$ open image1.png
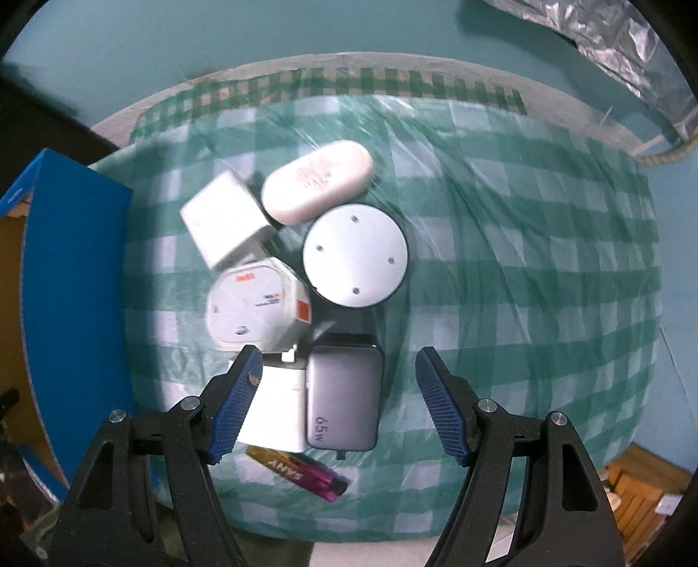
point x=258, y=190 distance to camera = 180 millimeters
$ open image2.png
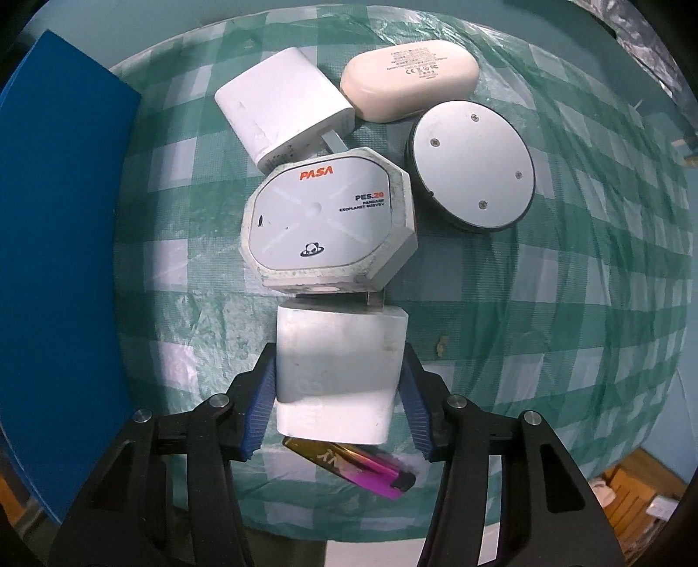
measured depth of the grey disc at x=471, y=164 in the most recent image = 89 millimeters
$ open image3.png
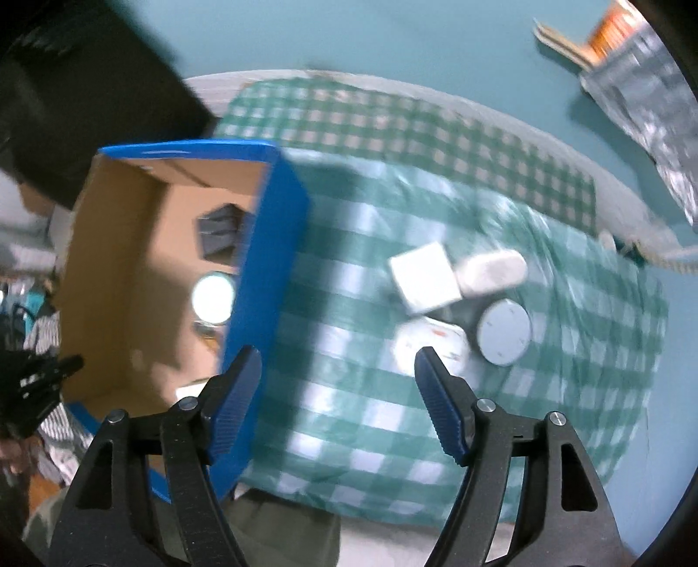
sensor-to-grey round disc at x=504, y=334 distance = 200 millimeters
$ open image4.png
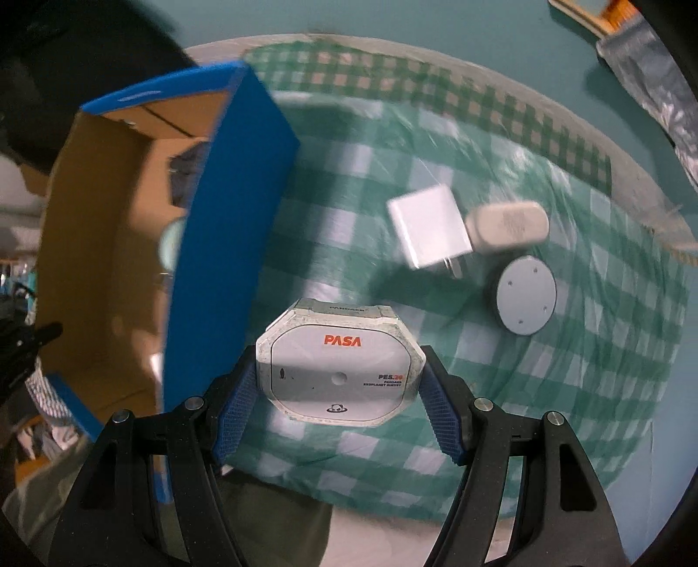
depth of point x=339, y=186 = 215 millimeters
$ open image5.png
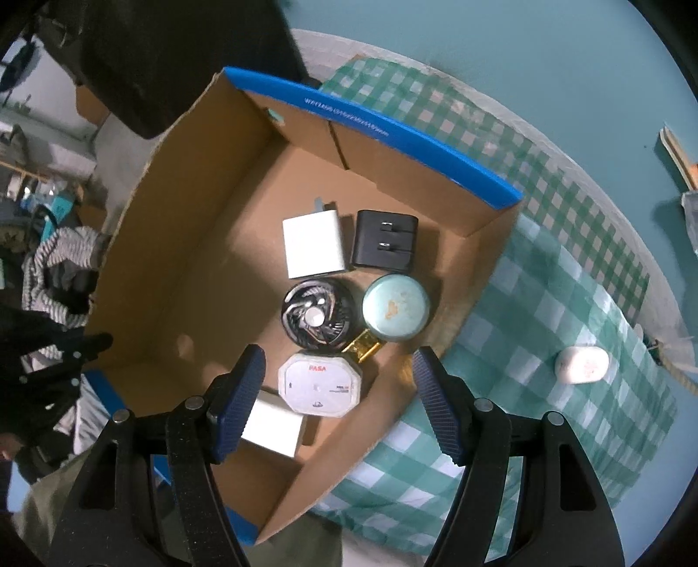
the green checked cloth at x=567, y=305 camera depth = 195 millimeters
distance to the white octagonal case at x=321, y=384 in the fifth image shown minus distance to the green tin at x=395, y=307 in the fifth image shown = 37 millimeters
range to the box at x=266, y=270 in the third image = 190 millimeters
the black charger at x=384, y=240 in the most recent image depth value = 165 millimeters
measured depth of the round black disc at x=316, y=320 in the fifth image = 207 millimeters
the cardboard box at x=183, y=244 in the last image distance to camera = 232 millimeters
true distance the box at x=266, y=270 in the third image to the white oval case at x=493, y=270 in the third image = 187 millimeters
